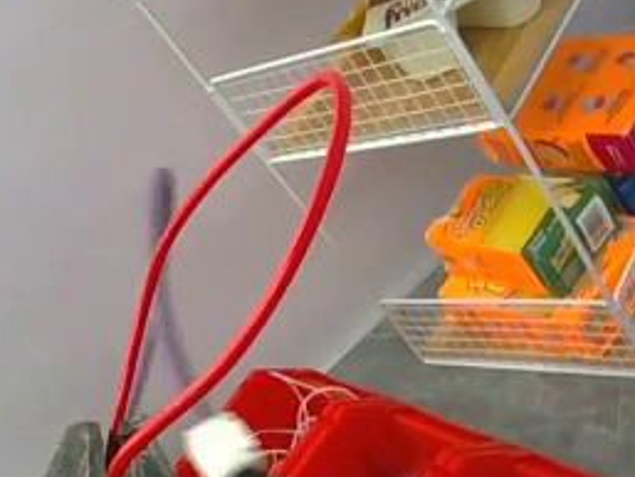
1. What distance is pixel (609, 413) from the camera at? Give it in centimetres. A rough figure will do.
71 centimeters
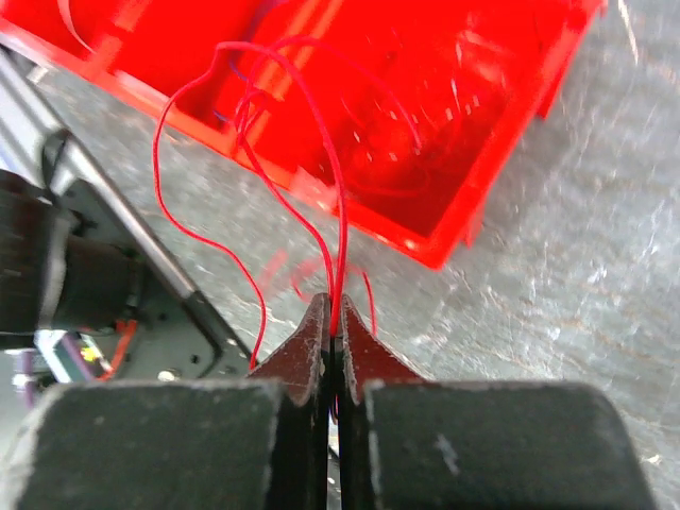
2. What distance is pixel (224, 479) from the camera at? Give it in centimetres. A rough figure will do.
3 centimeters
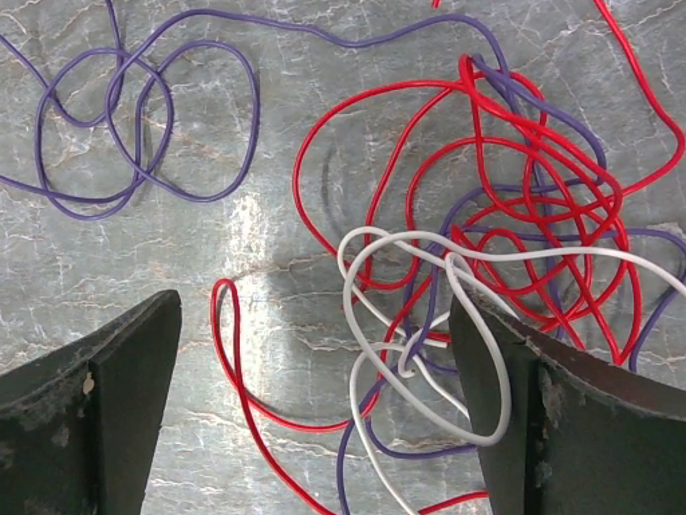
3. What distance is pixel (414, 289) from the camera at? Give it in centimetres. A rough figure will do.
18 centimeters
